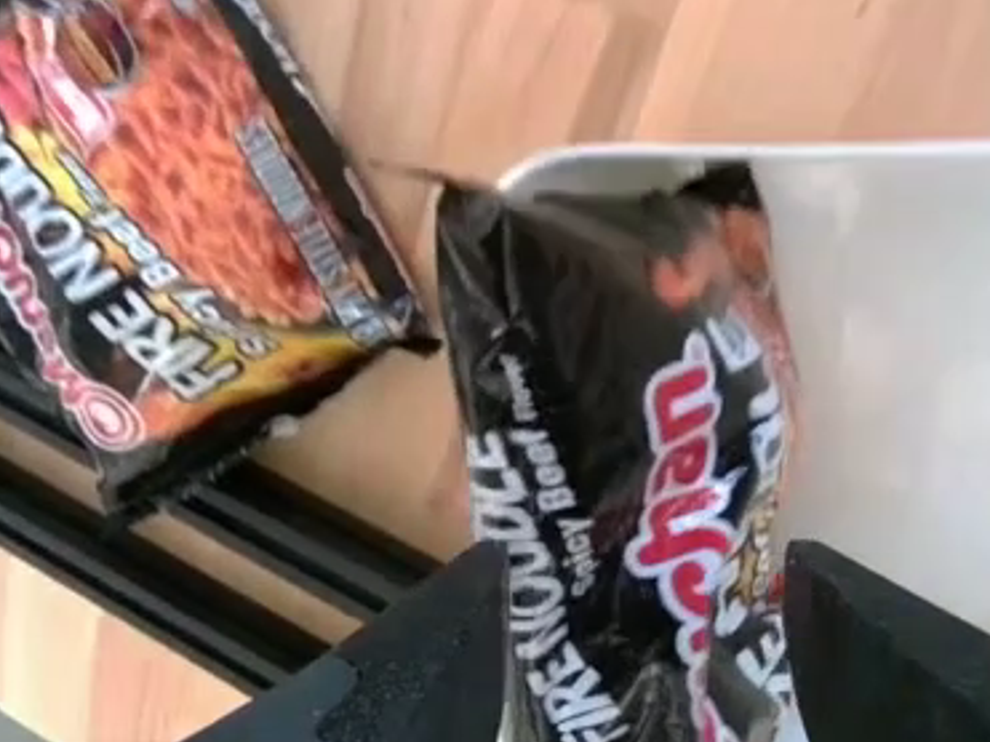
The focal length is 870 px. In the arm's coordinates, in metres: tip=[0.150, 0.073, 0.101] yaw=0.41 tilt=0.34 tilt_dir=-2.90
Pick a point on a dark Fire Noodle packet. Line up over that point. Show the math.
Dark Fire Noodle packet: pixel (620, 521)
Going straight down, the gripper lands at: (666, 532)
Gap right in the picture ≈ -0.006 m
Gap up in the picture ≈ 0.001 m
Picture right, in the arm's axes = (cos(yaw), sin(yaw)) = (cos(0.41), sin(0.41)) = (0.917, 0.399)
Picture up, in the arm's axes = (-sin(yaw), cos(yaw)) = (-0.399, 0.917)
Move = gap right × picture right + gap up × picture up = -0.006 × (0.917, 0.399) + 0.001 × (-0.399, 0.917) = (-0.006, -0.001) m
New position = tip + move = (0.150, 0.073) + (-0.006, -0.001) = (0.144, 0.072) m
Length of the move = √((-0.006)² + (-0.001)²) = 0.006 m
Lined up before the move (within 0.02 m)? 0.006 < 0.02, so yes
